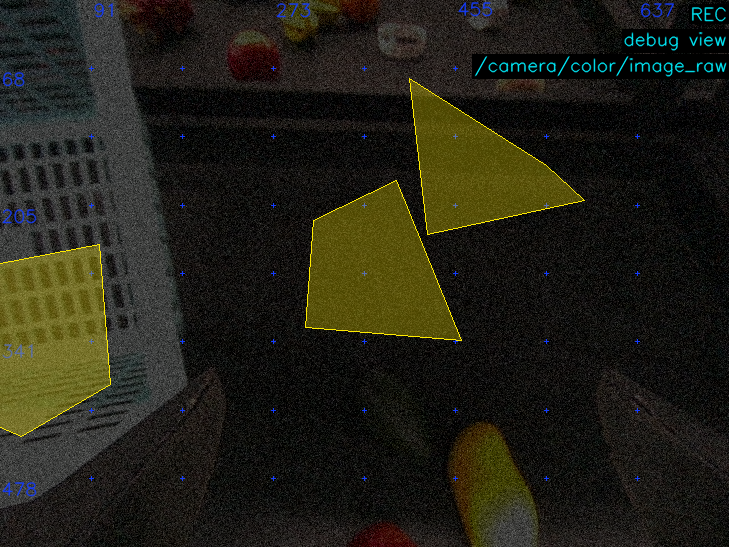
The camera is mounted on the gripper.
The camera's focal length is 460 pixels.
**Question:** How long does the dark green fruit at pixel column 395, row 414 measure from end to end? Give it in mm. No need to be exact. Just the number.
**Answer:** 85

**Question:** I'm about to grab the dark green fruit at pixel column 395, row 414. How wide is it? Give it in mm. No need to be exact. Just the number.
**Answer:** 53

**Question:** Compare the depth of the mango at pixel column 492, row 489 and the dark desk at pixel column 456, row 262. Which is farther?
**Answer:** dark desk

